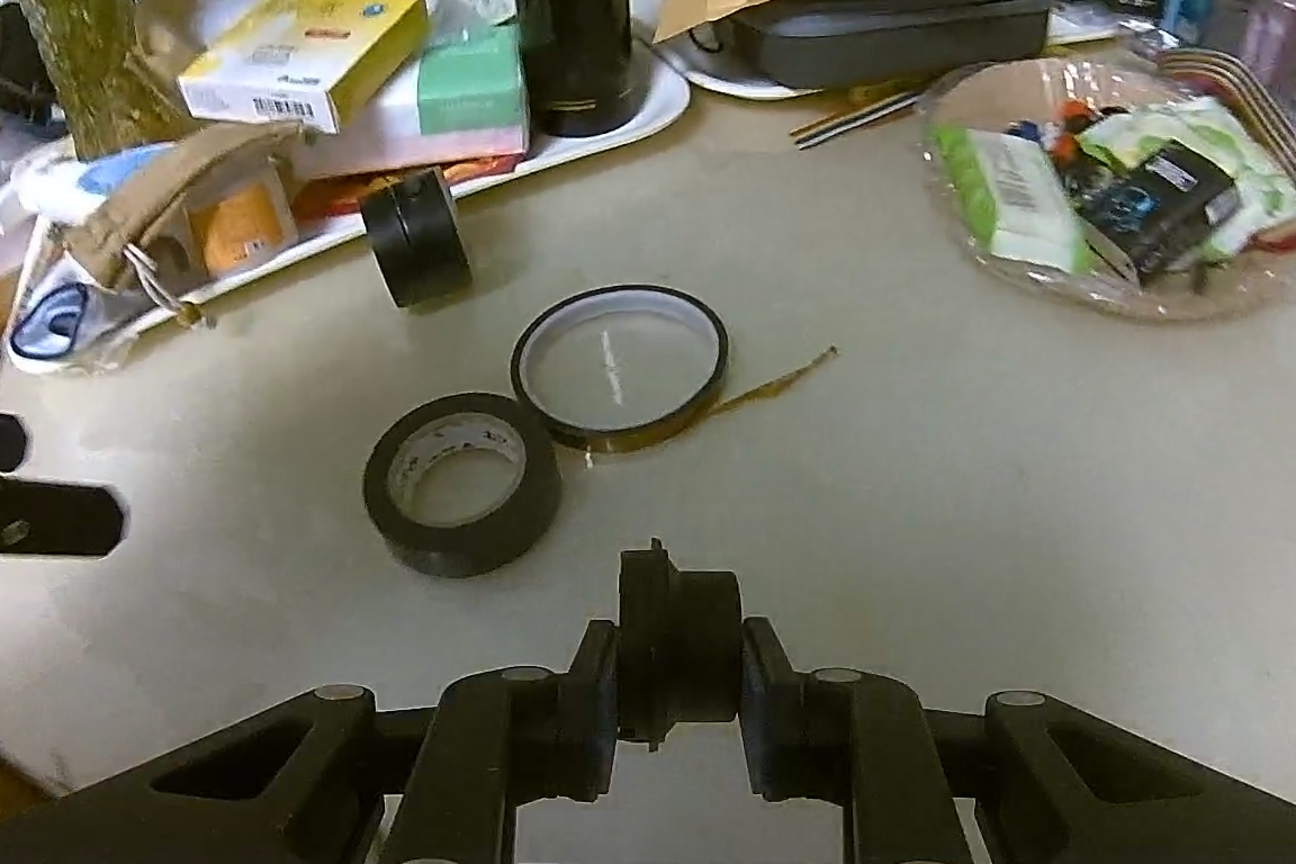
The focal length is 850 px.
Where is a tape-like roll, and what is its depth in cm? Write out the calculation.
Location: (467, 421)
Opposite edges: (374, 524), (552, 446)
Size in pixels = sqrt((552 - 374)**2 + (524 - 446)**2) = 194 px
True size ~ 7.1 cm
Depth = focal length * true size / size in pixels = 850 * 7.1 / 194 = 31.1 cm
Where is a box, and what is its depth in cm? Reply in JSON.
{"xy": [311, 55], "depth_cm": 37.5}
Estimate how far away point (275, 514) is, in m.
0.32
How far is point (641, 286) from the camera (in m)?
0.37
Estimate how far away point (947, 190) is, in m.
0.40
